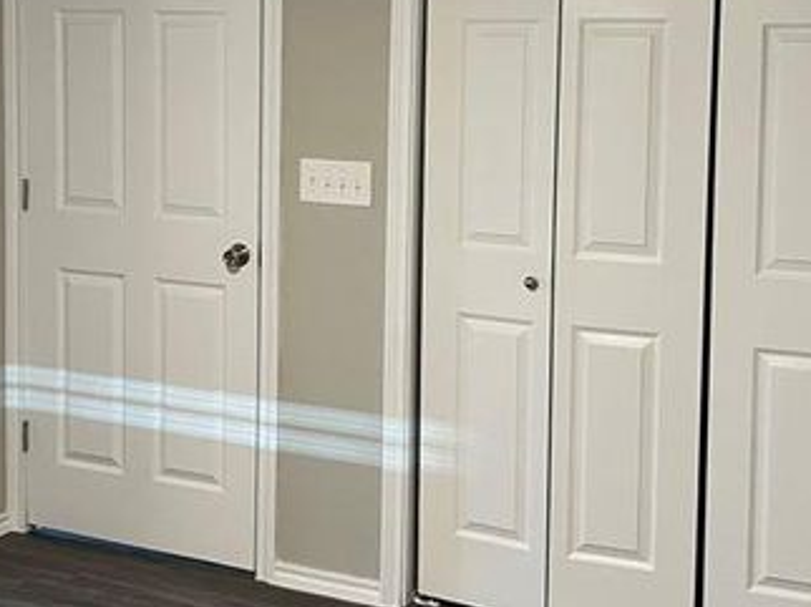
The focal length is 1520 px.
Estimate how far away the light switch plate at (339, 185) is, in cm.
403.1
